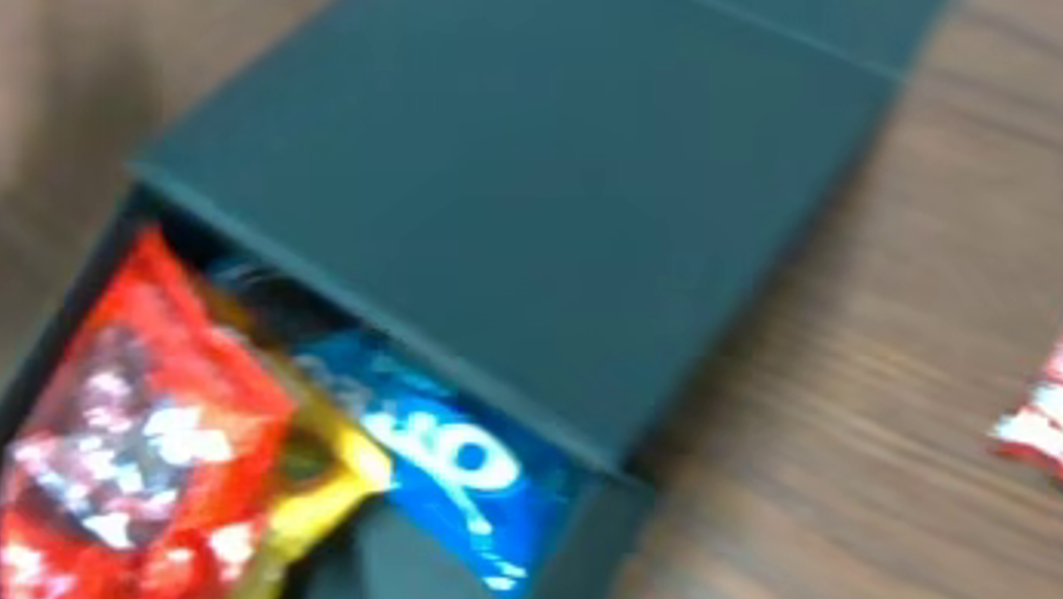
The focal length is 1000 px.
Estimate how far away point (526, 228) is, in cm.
31.2
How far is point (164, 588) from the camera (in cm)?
32.3
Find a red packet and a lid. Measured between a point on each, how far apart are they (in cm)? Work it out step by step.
Red packet: at (149, 440), depth ~ 31.2 cm
Lid: at (533, 152), depth ~ 33.2 cm
Gap in the image plane ~ 15.2 cm
Depth gap = 33.2 - 31.2 = 2.0 cm
Distance = sqrt(gap in the image plane**2 + depth gap**2) = sqrt(15.2**2 + 2.0**2) = 15.3 cm
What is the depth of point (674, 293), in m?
0.295
